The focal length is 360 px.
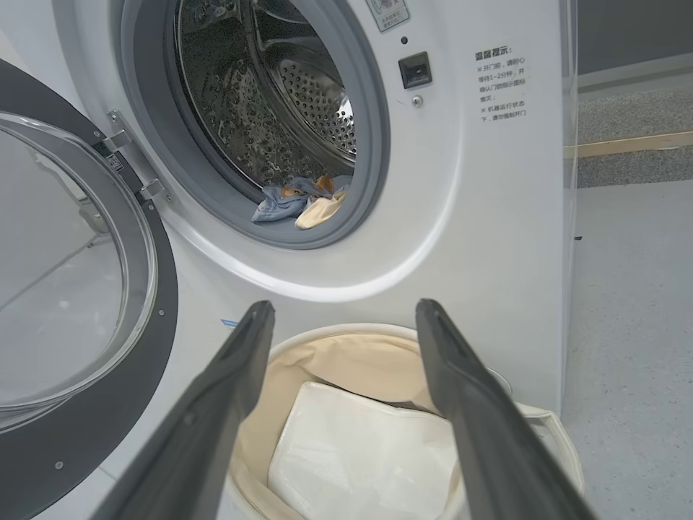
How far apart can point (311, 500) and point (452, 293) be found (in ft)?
0.981

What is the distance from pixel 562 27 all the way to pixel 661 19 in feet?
2.953

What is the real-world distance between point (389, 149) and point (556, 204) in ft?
0.476

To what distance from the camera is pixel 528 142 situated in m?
0.253

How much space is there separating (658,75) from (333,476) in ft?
3.568

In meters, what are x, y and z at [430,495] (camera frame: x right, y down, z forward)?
(0.093, 0.262, 0.394)

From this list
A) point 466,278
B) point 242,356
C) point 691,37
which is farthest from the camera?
point 691,37

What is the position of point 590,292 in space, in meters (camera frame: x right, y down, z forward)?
(0.432, 0.059, 0.627)

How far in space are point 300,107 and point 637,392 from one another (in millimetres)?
750

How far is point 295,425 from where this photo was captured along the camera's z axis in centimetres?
48.9

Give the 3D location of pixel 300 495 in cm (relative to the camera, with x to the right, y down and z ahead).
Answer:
(-5.5, 28.5, 42.7)

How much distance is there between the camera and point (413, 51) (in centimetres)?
26.3

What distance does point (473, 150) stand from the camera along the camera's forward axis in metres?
0.273

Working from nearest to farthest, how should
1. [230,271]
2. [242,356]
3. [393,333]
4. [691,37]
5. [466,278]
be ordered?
[242,356] → [466,278] → [393,333] → [230,271] → [691,37]

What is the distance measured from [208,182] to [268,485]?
40.1 cm

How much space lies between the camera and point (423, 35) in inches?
9.96

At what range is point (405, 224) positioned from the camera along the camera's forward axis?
37.3cm

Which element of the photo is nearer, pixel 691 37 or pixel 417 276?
pixel 417 276

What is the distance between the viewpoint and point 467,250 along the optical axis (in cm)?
33.5

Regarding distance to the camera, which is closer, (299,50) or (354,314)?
(354,314)

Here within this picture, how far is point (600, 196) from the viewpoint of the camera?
0.815 metres

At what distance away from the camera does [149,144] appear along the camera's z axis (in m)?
0.471

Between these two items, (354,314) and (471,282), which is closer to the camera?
(471,282)
